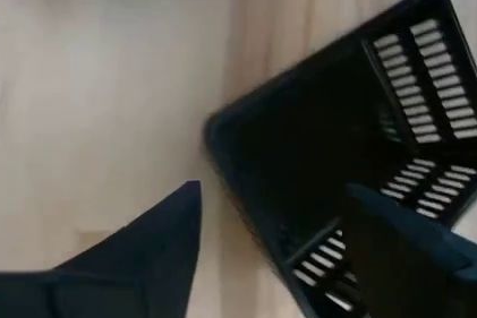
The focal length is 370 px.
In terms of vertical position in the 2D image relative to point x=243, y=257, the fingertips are further up.
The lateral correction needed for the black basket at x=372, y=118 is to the right.
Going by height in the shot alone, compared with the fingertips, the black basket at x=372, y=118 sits higher.
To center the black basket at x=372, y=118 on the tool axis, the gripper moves 3.0in right and 0.8in down.
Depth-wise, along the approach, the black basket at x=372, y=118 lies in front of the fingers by 5.3in.
